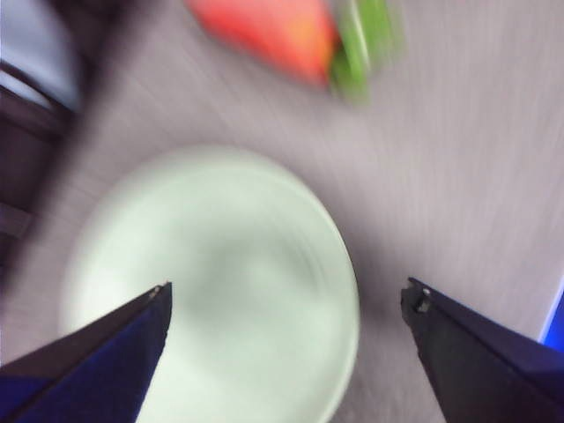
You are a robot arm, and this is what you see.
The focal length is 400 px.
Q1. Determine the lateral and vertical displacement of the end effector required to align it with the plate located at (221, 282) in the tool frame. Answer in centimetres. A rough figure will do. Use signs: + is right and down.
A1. [-5, 8]

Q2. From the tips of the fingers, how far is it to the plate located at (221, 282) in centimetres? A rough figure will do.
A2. 16

